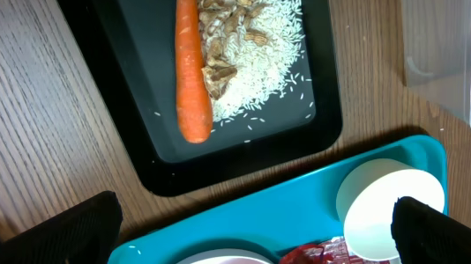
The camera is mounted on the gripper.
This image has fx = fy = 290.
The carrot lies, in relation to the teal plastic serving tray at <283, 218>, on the left side of it in the image.
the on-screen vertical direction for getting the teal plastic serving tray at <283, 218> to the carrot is up
